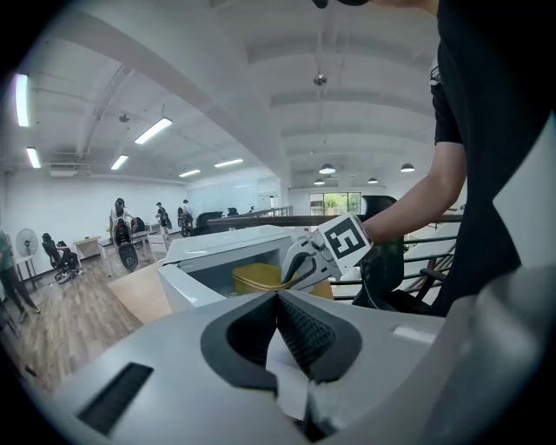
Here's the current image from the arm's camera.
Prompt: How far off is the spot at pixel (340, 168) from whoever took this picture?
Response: 552.5 cm

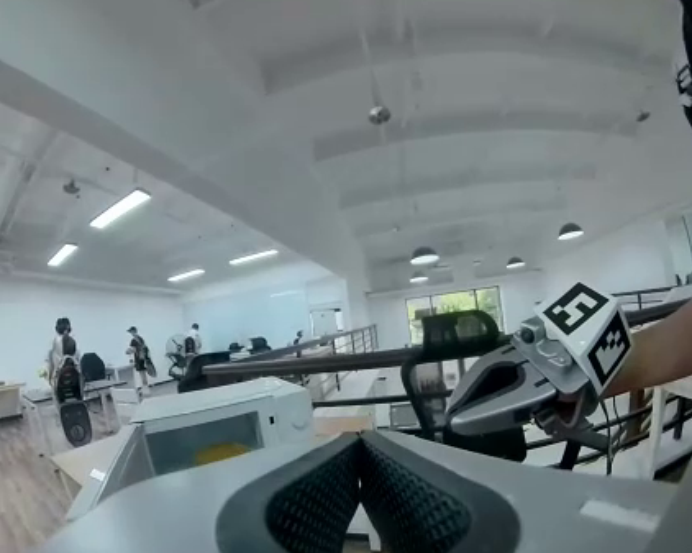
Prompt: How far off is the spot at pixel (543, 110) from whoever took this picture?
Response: 253.5 cm

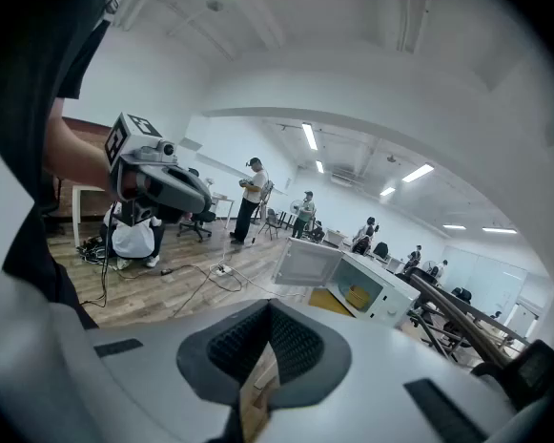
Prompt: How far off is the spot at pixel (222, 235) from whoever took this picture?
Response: 299.9 cm

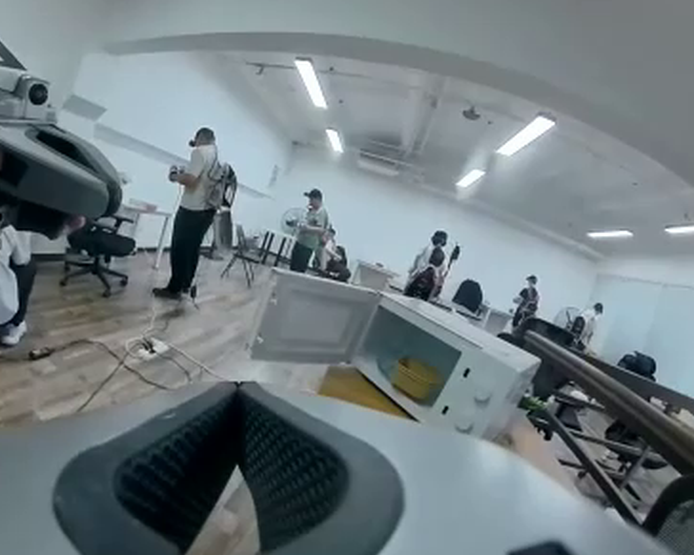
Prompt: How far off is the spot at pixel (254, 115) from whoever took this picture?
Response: 450.4 cm

